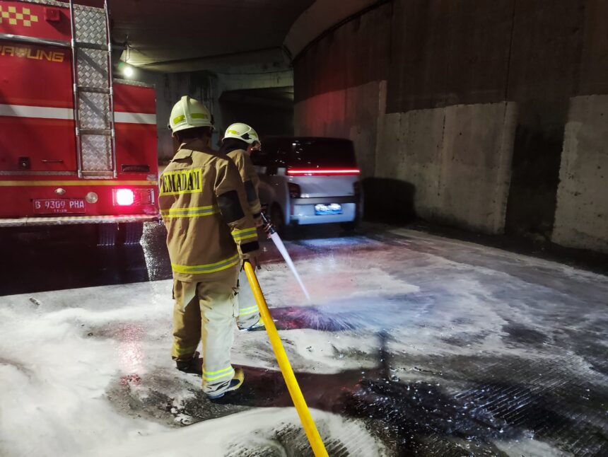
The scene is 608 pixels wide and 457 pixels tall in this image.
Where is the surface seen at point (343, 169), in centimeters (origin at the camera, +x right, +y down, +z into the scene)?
(78, -115, 849)

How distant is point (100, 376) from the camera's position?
326 centimetres

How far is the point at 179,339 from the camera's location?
325 centimetres

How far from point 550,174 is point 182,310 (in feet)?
21.7

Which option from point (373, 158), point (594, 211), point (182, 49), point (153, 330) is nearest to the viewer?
point (153, 330)

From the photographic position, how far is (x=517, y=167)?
25.4 feet

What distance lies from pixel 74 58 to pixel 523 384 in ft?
17.7

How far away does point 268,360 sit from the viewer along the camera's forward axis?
11.9ft

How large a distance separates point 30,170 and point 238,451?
3963 mm

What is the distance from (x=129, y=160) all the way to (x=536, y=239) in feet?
21.8

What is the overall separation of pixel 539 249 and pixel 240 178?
6.44 meters

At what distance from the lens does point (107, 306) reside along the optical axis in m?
4.70

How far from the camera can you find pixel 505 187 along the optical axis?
796 cm

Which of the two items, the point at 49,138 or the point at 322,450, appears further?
the point at 49,138

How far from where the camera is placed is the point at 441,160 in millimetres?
9328

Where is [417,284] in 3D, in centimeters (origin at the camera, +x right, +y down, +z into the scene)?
(147, 73, 568)

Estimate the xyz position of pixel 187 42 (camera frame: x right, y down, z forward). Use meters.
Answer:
(-5.00, -8.01, 18.83)

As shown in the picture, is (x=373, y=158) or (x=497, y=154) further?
(x=373, y=158)

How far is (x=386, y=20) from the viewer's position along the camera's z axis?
10867 mm

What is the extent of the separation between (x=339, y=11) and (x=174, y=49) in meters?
10.2

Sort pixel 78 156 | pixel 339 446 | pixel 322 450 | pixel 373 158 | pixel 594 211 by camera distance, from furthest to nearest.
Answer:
1. pixel 373 158
2. pixel 594 211
3. pixel 78 156
4. pixel 339 446
5. pixel 322 450

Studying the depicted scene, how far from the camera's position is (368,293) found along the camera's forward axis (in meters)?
5.30

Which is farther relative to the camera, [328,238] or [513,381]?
[328,238]
